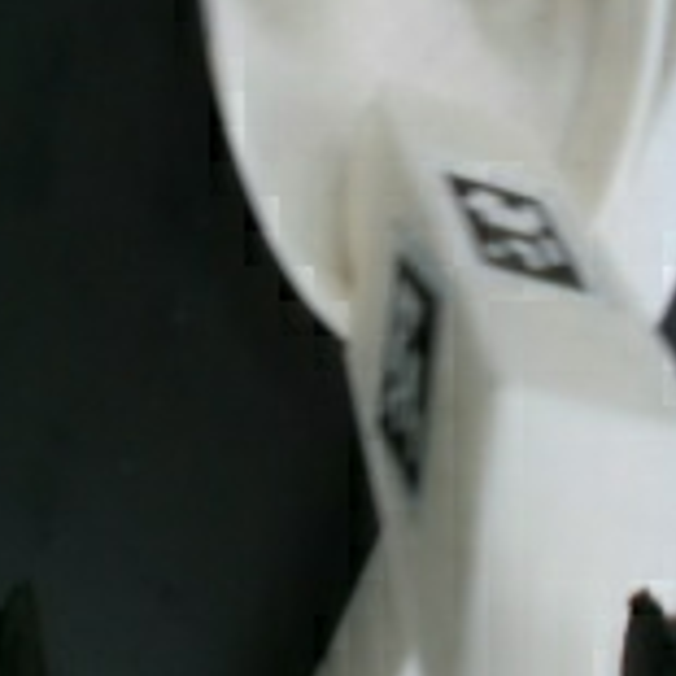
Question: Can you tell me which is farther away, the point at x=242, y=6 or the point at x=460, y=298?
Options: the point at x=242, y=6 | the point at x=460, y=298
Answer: the point at x=242, y=6

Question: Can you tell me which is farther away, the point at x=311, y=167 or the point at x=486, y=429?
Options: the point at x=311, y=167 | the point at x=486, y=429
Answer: the point at x=311, y=167

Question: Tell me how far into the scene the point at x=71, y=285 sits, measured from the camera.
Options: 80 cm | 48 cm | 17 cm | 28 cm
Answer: 17 cm

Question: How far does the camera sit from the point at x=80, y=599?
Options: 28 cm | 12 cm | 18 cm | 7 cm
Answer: 18 cm

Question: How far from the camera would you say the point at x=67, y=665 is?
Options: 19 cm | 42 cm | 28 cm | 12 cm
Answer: 19 cm

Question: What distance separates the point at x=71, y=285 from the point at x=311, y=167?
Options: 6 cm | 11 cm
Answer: 6 cm

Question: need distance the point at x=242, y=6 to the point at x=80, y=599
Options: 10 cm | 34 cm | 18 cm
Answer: 10 cm

